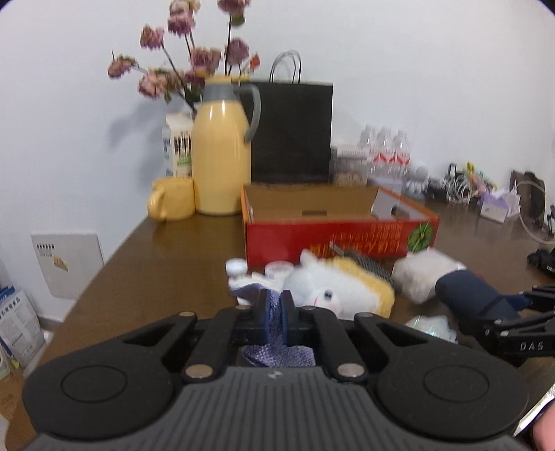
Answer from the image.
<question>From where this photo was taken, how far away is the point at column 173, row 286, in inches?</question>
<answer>It's roughly 12.5in from the lens.</answer>
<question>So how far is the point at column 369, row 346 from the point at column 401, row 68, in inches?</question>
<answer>Looks like 37.6in.</answer>
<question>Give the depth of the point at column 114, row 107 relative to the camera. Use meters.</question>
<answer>It's roughly 0.663m from the lens.</answer>
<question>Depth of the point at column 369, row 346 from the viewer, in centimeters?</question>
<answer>7.5cm.</answer>
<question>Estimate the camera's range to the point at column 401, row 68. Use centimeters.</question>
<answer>Roughly 69.1cm from the viewpoint.</answer>
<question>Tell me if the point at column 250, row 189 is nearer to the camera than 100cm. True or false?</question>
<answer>true</answer>
